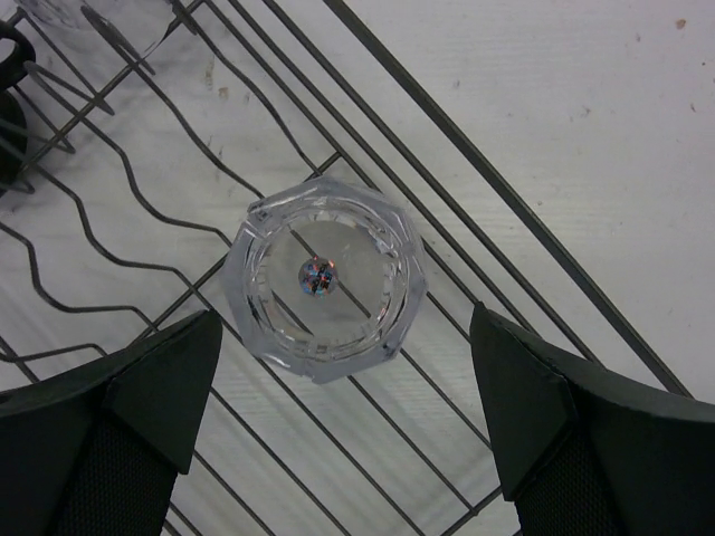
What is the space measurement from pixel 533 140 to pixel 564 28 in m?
0.064

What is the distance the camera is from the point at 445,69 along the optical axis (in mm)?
243

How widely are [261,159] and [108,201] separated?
0.094 m

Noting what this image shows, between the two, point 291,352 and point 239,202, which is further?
point 239,202

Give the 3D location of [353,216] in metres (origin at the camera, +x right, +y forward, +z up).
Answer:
(-0.003, 0.133, 0.017)

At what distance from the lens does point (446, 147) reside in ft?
0.801

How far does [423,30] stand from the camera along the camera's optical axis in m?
0.242

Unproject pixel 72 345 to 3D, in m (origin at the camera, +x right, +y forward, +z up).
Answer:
(-0.174, 0.256, -0.044)

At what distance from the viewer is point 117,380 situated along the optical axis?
3.53 inches

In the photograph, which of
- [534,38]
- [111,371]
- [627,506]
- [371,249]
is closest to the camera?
[627,506]

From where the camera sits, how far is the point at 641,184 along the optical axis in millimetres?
242

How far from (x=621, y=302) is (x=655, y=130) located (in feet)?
0.321

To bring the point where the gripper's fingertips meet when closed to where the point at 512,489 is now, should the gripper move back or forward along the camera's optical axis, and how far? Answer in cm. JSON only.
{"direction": "back", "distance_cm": 4.0}

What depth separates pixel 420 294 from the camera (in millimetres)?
137

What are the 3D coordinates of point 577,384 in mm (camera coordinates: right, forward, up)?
(40, 82, -21)

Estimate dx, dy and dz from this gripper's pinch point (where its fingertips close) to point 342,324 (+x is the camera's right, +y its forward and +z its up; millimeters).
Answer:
(1, -9, 8)

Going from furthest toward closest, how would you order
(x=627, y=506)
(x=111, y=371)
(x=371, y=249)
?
1. (x=371, y=249)
2. (x=111, y=371)
3. (x=627, y=506)

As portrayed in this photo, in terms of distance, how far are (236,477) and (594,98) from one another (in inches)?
11.79

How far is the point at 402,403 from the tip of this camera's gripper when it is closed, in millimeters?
119

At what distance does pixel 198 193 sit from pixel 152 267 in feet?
0.166

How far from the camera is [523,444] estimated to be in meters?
0.100

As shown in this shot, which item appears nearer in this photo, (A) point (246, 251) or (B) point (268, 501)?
(A) point (246, 251)

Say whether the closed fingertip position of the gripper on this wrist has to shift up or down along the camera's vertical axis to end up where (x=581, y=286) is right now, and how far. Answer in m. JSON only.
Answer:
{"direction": "up", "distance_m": 0.020}

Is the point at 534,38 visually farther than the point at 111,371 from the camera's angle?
Yes

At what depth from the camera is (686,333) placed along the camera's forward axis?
0.802 feet

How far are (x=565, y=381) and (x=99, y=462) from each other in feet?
0.300

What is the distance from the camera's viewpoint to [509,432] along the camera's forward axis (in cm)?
10.9
